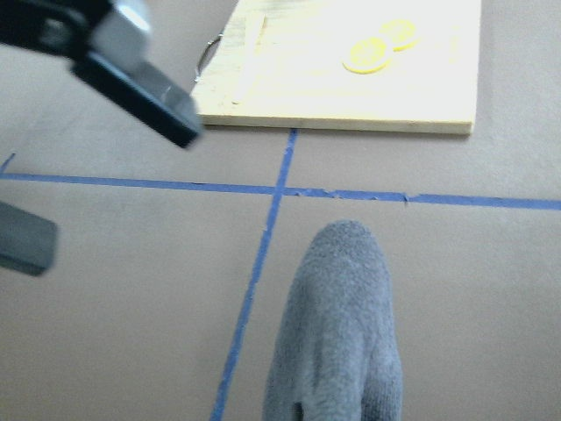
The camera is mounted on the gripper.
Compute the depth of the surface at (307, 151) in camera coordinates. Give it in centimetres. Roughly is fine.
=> 44
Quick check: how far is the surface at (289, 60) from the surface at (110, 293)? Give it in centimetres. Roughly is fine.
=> 34
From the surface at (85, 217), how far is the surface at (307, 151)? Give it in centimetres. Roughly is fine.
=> 26
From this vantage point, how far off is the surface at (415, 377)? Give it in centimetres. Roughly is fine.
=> 30
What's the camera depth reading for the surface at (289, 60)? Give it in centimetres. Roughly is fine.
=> 50
